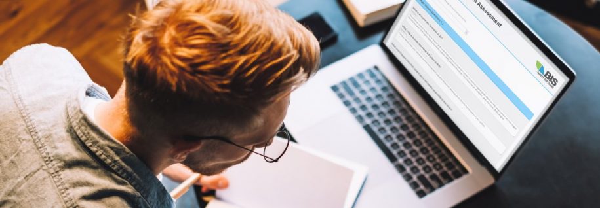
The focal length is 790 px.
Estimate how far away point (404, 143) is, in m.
1.343
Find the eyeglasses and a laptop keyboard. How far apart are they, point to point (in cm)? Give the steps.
Eyeglasses: at (265, 152), depth ~ 129.6 cm
Laptop keyboard: at (399, 131), depth ~ 135.5 cm
Offset in the image plane ~ 22.9 cm
Depth offset = 135.5 - 129.6 = 5.9 cm
Total distance = sqrt(offset in the image plane**2 + depth offset**2) = sqrt(22.9**2 + 5.9**2) = 23.6 cm
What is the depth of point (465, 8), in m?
1.220
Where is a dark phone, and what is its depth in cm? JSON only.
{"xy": [319, 29], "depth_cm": 146.3}
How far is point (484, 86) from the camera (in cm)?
123.5
